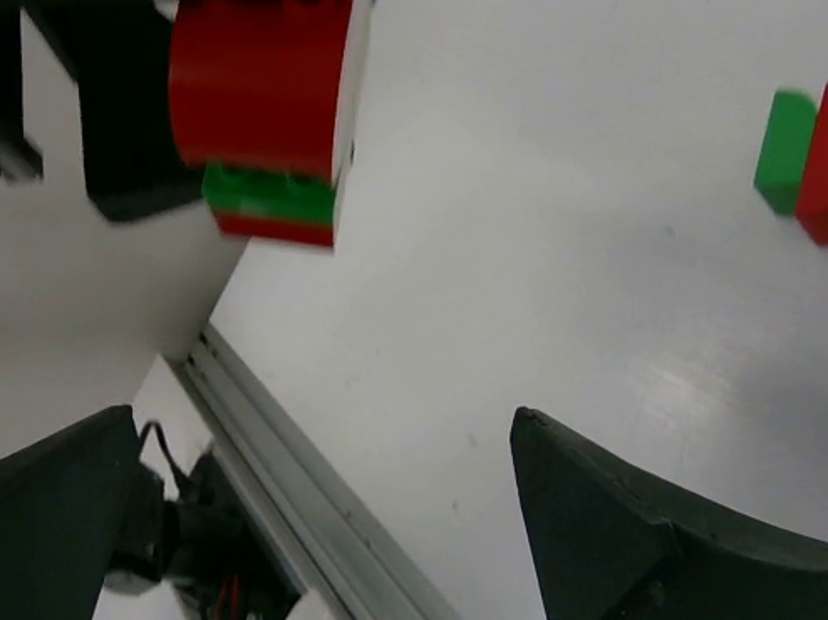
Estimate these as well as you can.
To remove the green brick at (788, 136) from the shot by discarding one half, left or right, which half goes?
right

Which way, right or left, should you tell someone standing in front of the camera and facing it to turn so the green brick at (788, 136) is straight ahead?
left

